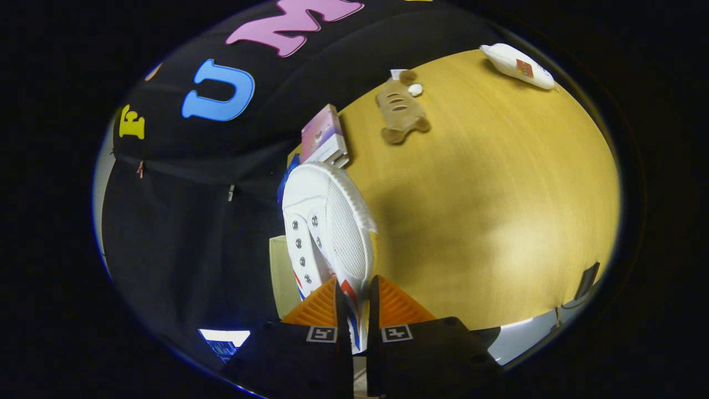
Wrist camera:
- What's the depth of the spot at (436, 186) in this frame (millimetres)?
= 343
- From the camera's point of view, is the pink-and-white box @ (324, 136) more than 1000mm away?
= nope
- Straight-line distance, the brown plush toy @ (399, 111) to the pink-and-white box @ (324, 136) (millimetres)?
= 229
